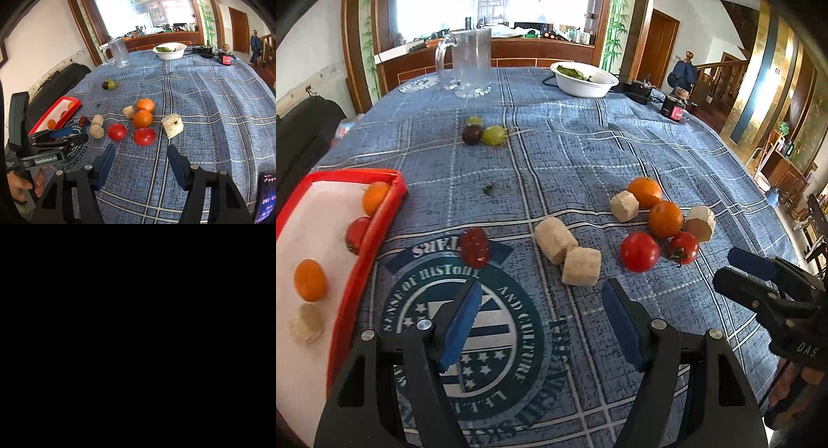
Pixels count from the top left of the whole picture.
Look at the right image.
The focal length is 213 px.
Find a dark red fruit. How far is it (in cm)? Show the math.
Location: (475, 246)
Opposite edges: (473, 227), (476, 269)
Apparent size = √((476 − 473)² + (269 − 227)²) = 42 px
Actual size ≈ 3.0 cm
Depth = focal length × actual size / apparent size = 213 × 3.0 / 42 = 15.2 cm
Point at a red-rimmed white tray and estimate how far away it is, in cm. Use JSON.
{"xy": [380, 227], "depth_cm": 13.4}
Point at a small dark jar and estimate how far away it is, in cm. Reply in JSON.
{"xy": [672, 109], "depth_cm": 39.3}
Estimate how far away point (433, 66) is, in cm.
77.0
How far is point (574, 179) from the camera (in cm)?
21.9
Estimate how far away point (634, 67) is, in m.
0.920
